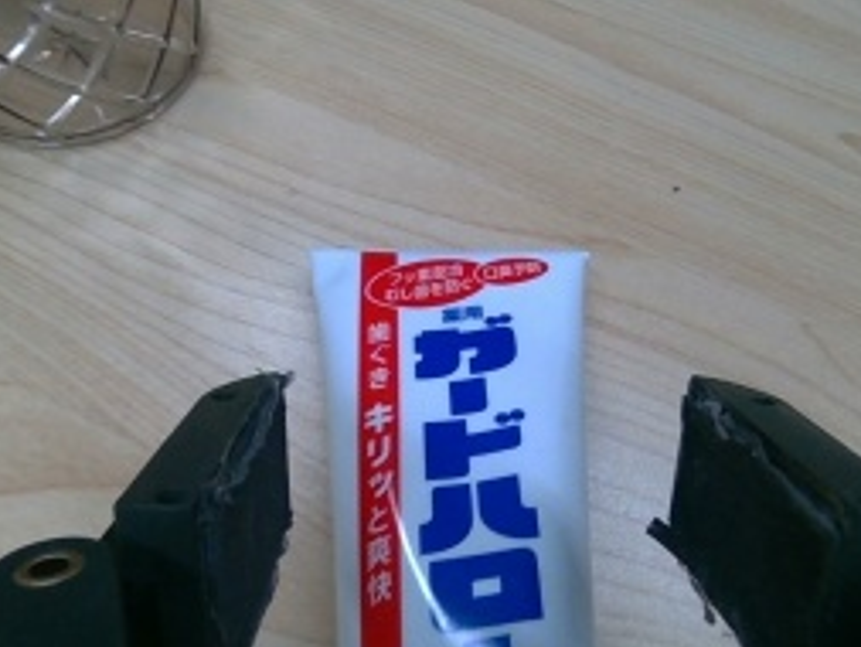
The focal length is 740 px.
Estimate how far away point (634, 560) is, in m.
0.150
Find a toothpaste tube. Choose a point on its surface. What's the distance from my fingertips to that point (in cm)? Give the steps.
Where the fingertips would meet: at (479, 448), depth ≈ 11.2 cm
Toothpaste tube: at (450, 328), depth ≈ 14.5 cm
Ahead = object depth - fingertip depth = 14.5 - 11.2 = 3.3 cm
Right of the fingertips ≈ -0.3 cm
Down from the fingertips ≈ -2.1 cm
Distance = √(ahead² + right² + down²) = √(3.3² + (-0.3)² + (-2.1)²) = 3.9 cm
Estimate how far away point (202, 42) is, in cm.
19.5
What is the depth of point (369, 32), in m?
0.200
